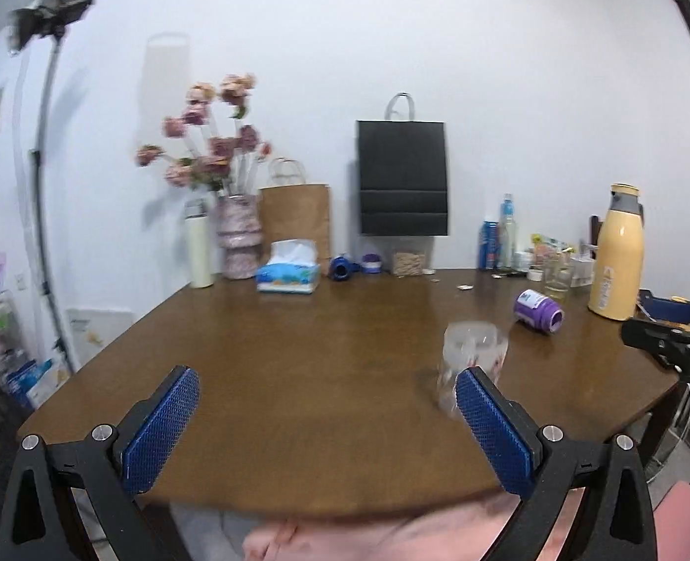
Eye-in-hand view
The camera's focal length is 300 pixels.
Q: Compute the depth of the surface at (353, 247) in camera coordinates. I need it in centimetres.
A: 93.2 cm.
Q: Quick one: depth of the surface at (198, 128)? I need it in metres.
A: 0.774 m.
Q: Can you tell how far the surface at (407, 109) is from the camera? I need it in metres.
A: 0.821 m.
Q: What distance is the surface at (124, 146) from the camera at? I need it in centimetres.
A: 76.4 cm.
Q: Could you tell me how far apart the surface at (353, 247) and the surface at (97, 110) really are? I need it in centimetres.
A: 108.8 cm.
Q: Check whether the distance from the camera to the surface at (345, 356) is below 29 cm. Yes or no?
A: No.
